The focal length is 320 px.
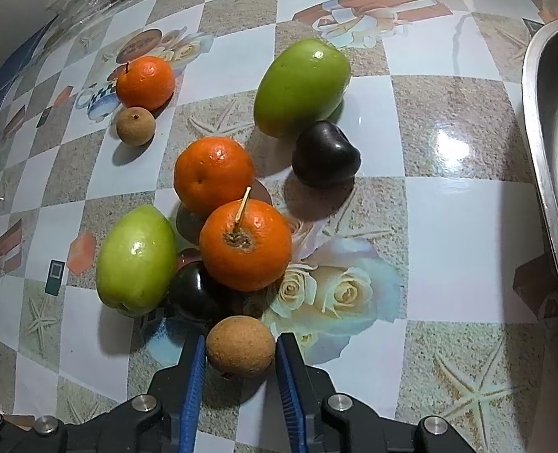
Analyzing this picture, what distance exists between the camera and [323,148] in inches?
5.03

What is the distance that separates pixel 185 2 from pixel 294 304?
28.1cm

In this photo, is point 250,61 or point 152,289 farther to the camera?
point 250,61

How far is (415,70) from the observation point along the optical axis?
15.0 centimetres

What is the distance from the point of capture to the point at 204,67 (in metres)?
0.198

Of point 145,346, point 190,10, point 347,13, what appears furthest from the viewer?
point 190,10

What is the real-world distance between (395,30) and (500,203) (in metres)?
0.118

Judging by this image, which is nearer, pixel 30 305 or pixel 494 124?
pixel 494 124

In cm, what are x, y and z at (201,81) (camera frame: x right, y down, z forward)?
(-4.8, -9.7, 19.4)

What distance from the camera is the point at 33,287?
19.1 cm

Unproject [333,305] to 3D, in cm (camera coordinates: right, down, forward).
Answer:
(2.3, 3.2, 12.8)

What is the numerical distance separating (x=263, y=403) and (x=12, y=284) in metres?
0.238

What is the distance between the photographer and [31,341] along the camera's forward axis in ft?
0.579

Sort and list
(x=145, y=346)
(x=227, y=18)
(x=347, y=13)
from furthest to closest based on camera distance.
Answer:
(x=227, y=18) > (x=347, y=13) > (x=145, y=346)

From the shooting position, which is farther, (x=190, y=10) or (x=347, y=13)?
(x=190, y=10)

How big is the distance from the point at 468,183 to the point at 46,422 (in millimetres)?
173

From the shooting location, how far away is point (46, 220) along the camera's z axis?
208 mm

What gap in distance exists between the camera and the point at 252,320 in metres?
0.117

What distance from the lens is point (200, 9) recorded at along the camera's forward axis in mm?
227

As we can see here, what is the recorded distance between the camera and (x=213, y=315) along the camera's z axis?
0.424 ft

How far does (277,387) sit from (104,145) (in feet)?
0.655

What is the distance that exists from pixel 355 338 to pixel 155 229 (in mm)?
96

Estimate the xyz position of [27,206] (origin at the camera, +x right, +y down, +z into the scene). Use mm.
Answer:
(-225, -24, 227)
